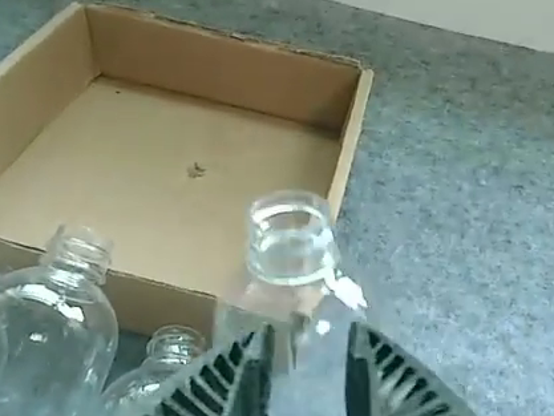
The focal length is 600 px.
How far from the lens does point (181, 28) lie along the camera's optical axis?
30.7cm

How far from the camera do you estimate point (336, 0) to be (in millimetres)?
434

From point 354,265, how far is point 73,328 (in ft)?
0.381

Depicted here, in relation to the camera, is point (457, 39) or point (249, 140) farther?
point (457, 39)

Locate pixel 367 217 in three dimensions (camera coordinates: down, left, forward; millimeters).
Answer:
(4, -43, 280)

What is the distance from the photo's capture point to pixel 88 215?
259 mm

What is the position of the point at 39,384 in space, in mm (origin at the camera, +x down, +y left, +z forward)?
(59, 79, 205)

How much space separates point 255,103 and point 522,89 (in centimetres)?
18.0

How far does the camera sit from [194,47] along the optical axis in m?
0.310

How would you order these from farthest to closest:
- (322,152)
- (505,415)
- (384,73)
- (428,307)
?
(384,73)
(322,152)
(428,307)
(505,415)

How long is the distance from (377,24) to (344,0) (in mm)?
35

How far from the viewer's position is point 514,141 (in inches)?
13.25

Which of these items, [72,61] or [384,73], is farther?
[384,73]

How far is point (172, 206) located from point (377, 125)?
129mm

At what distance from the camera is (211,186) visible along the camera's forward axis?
28.0 cm

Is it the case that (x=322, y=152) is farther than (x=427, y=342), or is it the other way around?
(x=322, y=152)

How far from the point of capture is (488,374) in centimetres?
22.4

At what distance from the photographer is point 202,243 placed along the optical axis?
25.5 cm

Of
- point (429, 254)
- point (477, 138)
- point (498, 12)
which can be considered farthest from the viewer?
point (498, 12)

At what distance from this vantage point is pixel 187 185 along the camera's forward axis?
0.917 feet

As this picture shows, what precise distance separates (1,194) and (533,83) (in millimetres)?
318

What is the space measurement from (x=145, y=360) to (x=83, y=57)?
176 mm

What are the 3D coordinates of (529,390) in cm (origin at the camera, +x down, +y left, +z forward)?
(6.9, -9.6, 22.1)
